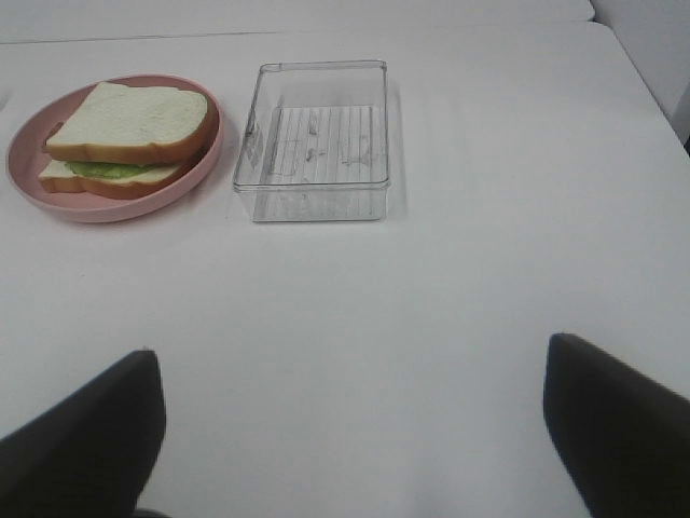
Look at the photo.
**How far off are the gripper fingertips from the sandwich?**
0.435 m

